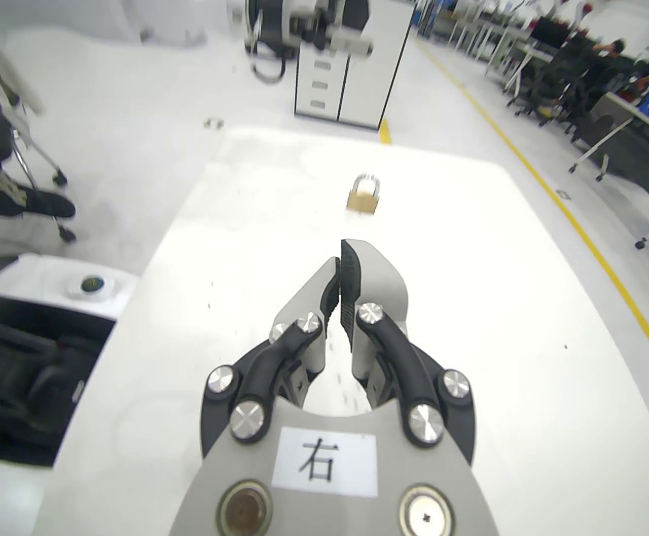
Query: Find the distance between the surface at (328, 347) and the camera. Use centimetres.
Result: The surface at (328, 347) sits about 23.1 centimetres away.
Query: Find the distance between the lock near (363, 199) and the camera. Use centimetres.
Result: The lock near (363, 199) sits about 35.4 centimetres away.
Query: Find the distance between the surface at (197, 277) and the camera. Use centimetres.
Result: The surface at (197, 277) sits about 26.8 centimetres away.
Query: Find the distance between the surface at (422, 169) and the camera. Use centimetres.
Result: The surface at (422, 169) sits about 46.1 centimetres away.
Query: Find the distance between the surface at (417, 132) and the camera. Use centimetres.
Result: The surface at (417, 132) sits about 228.7 centimetres away.
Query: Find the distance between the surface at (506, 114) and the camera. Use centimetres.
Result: The surface at (506, 114) sits about 308.1 centimetres away.
